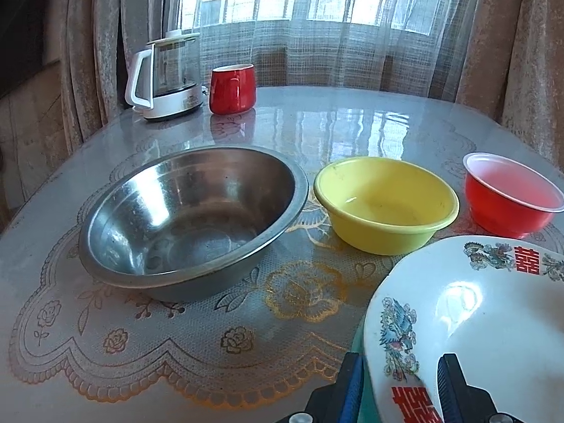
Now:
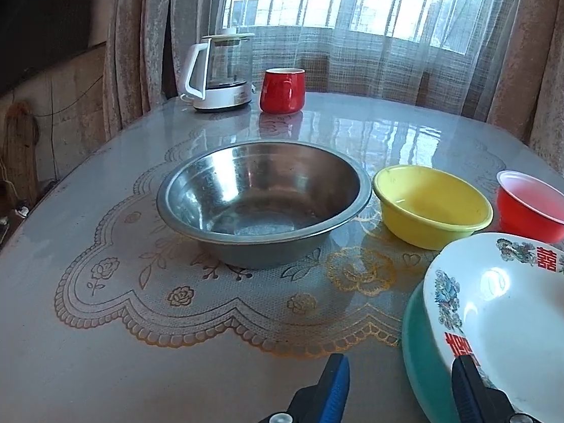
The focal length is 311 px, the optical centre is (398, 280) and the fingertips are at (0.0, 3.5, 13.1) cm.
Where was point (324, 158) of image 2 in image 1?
[255, 160]
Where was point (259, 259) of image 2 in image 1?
[183, 294]
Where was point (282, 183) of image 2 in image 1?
[215, 195]
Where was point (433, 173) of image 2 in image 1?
[388, 163]
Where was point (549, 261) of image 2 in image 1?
[530, 263]
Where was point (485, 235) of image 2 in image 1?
[448, 241]
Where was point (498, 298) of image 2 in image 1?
[469, 317]
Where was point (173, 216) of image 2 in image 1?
[93, 259]
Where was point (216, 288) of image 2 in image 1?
[149, 328]
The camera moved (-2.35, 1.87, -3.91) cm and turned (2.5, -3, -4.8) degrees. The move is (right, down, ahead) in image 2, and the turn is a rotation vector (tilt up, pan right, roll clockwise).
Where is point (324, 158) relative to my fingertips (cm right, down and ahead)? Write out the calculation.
In image 1: (255, 160)
Lens distortion: too large to triangulate
Depth by eye ≈ 27.4 cm
Right of the camera ≈ -7.1 cm
Down from the camera ≈ -11.7 cm
From the fingertips = (right, down, depth) - fingertips = (-7.1, -11.7, 27.4) - (0.0, 3.5, 13.1) = (-7.1, -15.2, 14.3) cm
If I closed now, would that point be between the fingertips? no
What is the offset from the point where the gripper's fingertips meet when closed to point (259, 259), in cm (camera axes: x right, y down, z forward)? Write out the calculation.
In image 1: (183, 294)
Lens distortion: too large to triangulate
Depth by eye ≈ 19.5 cm
Right of the camera ≈ -9.5 cm
Down from the camera ≈ -1.4 cm
From the fingertips = (right, down, depth) - fingertips = (-9.5, -1.4, 19.5) - (0.0, 3.5, 13.1) = (-9.5, -4.9, 6.4) cm
If I closed now, would that point be between the fingertips? no
